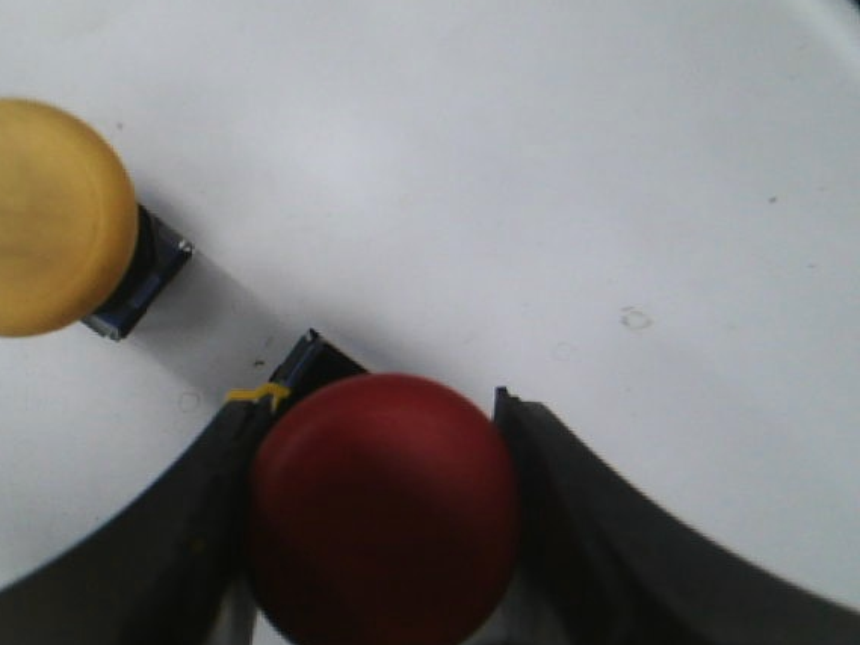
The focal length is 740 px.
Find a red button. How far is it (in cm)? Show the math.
Position in the image: (384, 518)
Endpoints: (249, 468), (511, 576)
Apparent span = sqrt((511 - 249)^2 + (576 - 468)^2) = 283 px
Actual span ≈ 3.7 cm
Distance = focal length * actual span / apparent span = 740 * 3.7 / 283 = 9.7 cm
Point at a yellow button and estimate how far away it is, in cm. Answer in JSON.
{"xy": [15, 216], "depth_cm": 11.9}
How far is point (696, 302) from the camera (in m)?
0.218
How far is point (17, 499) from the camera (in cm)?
18.9
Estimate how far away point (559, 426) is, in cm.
10.1
